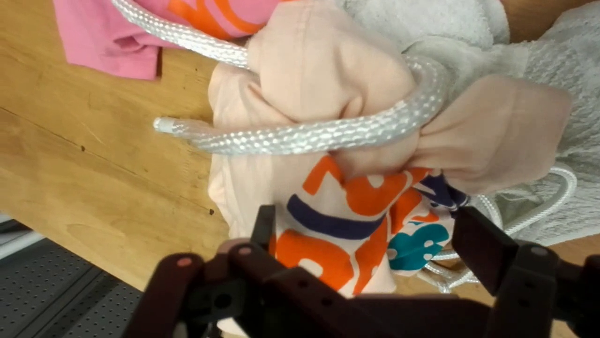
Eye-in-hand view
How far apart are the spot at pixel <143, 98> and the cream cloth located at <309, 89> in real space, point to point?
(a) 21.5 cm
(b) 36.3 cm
(a) 21.5 cm
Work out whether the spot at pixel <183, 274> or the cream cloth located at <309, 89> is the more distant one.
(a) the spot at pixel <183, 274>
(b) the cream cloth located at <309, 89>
(b) the cream cloth located at <309, 89>
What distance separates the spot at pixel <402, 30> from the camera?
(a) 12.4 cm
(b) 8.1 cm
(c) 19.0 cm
(c) 19.0 cm
